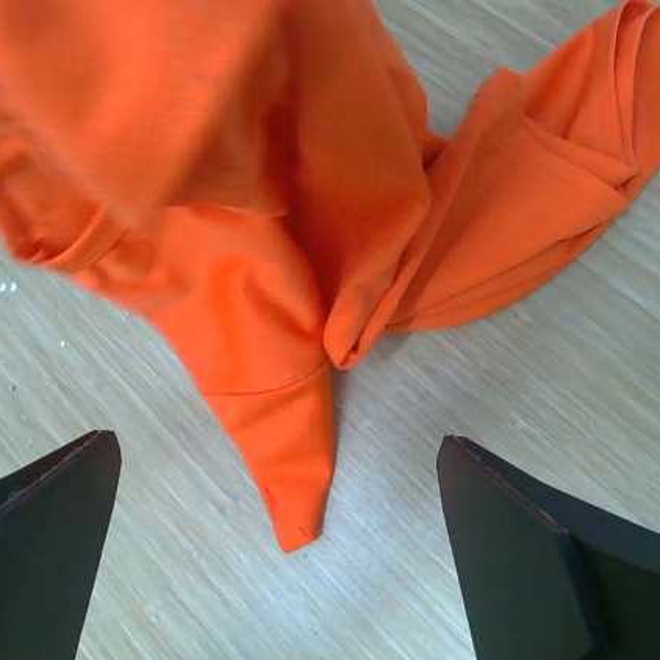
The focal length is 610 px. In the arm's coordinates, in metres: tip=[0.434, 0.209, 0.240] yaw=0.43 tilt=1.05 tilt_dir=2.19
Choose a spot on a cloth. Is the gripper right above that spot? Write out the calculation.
Cloth: at (155, 172)
Spot straight below the gripper: (396, 457)
Gap right in the picture ≈ -0.014 m
Gap up in the picture ≈ 0.055 m
Picture right, in the arm's axes = (cos(yaw), sin(yaw)) = (cos(0.43), sin(0.43)) = (0.909, 0.417)
Picture up, in the arm's axes = (-sin(yaw), cos(yaw)) = (-0.417, 0.909)
Move = gap right · picture right + gap up · picture up = -0.014 · (0.909, 0.417) + 0.055 · (-0.417, 0.909) = (-0.036, 0.044) m
Target = tip + move = (0.434, 0.209) + (-0.036, 0.044) = (0.398, 0.253) m
Length of the move = √((-0.036)² + 0.044²) = 0.057 m
Lined up (within 0.02 m)? 0.057 ≥ 0.02, so no
